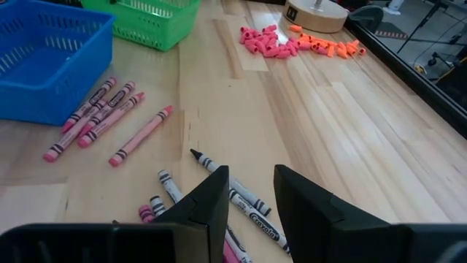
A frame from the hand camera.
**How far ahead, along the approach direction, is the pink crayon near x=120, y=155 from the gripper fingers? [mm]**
94 millimetres from the fingertips.

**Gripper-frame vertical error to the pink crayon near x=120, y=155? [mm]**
Move the gripper 38 millimetres down.

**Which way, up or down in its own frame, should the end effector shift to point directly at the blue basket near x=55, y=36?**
Move up.

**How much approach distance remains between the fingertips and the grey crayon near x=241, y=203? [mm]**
I'd say 70 millimetres.

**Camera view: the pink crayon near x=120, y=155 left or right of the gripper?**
Left for the pink crayon near x=120, y=155.

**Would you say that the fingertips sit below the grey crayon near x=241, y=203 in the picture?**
No.

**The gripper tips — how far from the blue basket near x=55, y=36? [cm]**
32.9 centimetres.

